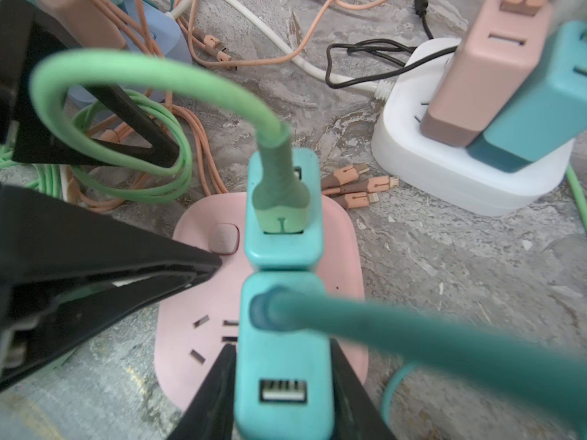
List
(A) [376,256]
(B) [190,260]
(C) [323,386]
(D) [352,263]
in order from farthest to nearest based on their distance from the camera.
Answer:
(A) [376,256]
(D) [352,263]
(B) [190,260]
(C) [323,386]

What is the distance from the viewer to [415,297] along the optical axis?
14.6 cm

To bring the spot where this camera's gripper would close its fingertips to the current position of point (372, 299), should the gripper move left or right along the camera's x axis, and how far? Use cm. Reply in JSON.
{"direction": "right", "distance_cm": 5.3}

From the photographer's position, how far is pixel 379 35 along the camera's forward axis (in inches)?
8.74

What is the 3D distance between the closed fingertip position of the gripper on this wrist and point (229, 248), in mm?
51

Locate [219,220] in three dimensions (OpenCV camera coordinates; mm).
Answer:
(-40, 0, 129)

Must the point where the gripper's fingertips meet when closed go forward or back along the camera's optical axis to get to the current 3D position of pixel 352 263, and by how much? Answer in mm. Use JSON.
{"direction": "forward", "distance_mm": 27}

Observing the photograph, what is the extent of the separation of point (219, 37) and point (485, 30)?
0.210 metres

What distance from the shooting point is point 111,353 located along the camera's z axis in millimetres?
134

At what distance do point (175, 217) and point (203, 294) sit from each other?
6.9 centimetres

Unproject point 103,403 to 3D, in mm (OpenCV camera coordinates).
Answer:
(-102, 93, 126)

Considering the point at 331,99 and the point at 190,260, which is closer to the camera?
the point at 190,260

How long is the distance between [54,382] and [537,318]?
0.870 ft

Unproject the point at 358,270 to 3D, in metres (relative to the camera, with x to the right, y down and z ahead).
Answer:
(0.030, 0.022, 0.121)

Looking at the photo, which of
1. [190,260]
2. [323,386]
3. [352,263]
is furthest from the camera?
[352,263]

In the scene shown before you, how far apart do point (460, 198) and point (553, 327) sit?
0.075 metres

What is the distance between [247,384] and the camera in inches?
2.51

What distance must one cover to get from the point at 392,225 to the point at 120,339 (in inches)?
6.88

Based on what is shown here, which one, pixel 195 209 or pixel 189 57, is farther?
pixel 189 57

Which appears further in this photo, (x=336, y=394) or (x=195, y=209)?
(x=195, y=209)

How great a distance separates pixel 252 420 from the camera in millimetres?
62

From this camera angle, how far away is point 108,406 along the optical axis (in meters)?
0.125

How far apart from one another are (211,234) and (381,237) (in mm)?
103

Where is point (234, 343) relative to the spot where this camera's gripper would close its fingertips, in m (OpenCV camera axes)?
(-0.017, 0.003, 0.015)

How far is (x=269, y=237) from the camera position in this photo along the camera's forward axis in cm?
7.5

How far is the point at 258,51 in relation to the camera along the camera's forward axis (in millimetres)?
217

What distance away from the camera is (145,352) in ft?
0.441
